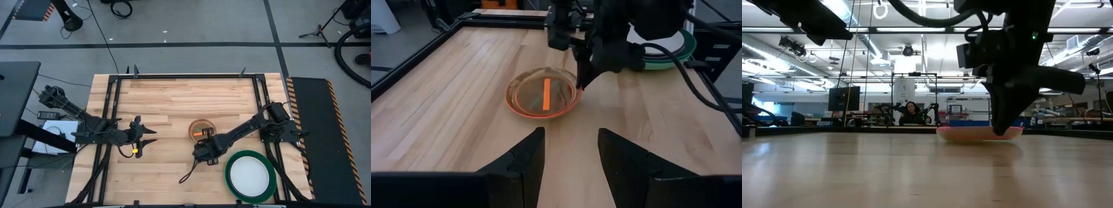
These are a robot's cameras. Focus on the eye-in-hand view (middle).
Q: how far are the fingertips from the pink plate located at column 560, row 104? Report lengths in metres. 0.257 metres
